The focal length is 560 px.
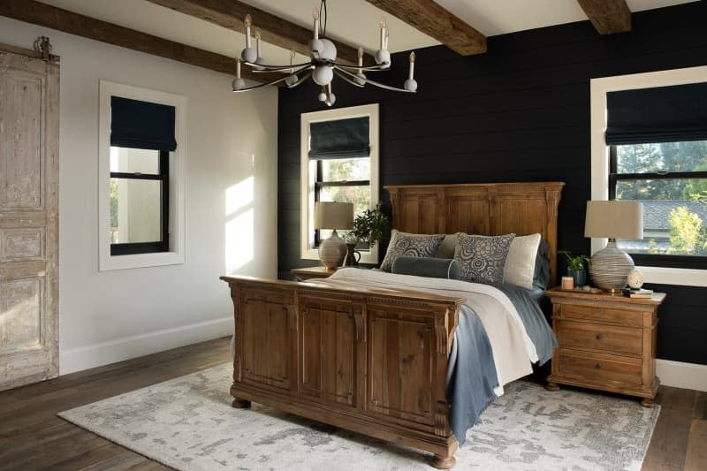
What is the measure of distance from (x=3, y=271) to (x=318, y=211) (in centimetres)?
269

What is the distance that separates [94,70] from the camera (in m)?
4.84

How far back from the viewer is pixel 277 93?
668 cm

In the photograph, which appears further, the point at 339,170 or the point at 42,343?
the point at 339,170

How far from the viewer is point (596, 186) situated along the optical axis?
4.60 metres

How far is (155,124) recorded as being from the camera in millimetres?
5344

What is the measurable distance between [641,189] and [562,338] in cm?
139

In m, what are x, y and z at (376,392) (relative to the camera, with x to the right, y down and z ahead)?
(0.13, 0.90, 3.23)

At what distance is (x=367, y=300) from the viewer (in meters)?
3.24

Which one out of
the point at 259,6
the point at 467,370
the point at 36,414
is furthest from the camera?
the point at 259,6

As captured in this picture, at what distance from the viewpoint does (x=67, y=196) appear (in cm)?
467

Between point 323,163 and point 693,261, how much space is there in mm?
3770

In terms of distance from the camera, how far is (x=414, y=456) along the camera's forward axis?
310cm

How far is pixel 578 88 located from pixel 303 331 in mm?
3072

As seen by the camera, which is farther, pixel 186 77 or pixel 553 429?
pixel 186 77

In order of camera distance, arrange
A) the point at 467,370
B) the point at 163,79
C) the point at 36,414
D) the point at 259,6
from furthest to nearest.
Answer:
1. the point at 163,79
2. the point at 259,6
3. the point at 36,414
4. the point at 467,370

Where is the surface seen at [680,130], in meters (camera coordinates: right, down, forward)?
(2.47, -0.80, 4.28)

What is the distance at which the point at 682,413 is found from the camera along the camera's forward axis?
12.5 ft

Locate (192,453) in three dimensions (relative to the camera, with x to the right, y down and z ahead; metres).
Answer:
(-0.89, 1.20, 3.12)

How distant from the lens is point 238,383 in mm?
3865

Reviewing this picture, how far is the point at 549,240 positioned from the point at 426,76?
2003 mm

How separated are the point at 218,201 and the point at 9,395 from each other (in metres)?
2.66

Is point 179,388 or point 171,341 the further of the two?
point 171,341
